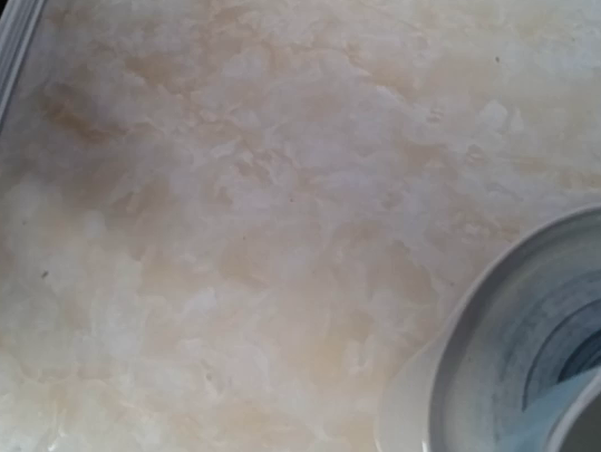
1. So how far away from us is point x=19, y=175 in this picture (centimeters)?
Depth: 31.3 centimeters.
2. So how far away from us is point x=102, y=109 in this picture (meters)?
0.321 meters.
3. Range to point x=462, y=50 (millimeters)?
Close to 299 millimeters.
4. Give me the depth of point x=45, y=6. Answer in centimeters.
Maybe 36.3 centimeters.
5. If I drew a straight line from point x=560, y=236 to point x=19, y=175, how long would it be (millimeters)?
Looks like 292 millimeters.
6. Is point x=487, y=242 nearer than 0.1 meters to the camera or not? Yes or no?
no
